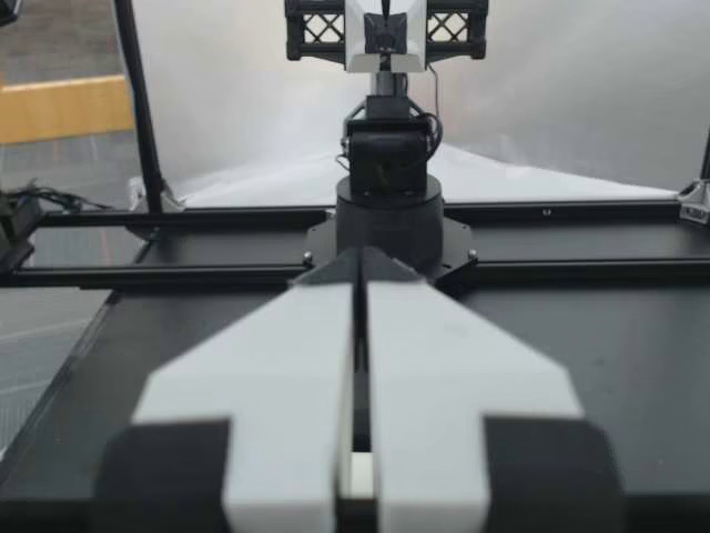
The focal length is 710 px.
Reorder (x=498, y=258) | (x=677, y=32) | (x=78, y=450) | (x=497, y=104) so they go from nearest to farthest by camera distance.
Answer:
1. (x=78, y=450)
2. (x=498, y=258)
3. (x=677, y=32)
4. (x=497, y=104)

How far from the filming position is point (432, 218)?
78.6 cm

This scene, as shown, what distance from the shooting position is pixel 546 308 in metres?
0.759

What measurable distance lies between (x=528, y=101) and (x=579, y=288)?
668 millimetres

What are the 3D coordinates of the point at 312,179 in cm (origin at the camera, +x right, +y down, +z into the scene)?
(-7.1, -17.7, 128.2)

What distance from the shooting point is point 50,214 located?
3.273 ft

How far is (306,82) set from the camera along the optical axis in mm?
1286

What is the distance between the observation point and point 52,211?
1011 mm

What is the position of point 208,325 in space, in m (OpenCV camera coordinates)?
(-0.151, 0.052, 0.745)

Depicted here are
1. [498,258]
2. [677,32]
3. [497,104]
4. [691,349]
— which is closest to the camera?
[691,349]

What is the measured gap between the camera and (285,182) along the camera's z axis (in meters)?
1.274

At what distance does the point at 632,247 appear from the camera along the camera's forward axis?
0.891 metres

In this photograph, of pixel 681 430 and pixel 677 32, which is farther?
pixel 677 32

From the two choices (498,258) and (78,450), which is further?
(498,258)

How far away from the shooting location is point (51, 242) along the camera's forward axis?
3.220 feet

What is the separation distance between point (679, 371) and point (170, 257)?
0.601 metres

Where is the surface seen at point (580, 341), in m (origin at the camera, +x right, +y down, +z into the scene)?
(0.226, 0.064, 0.698)

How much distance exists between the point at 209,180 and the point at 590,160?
2.346 feet

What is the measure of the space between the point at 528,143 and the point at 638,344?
78.4 cm

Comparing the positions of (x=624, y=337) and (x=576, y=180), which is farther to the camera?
(x=576, y=180)

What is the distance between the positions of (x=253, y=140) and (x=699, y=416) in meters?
0.927

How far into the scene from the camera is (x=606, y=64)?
4.109 ft

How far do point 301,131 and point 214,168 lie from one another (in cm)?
17.5
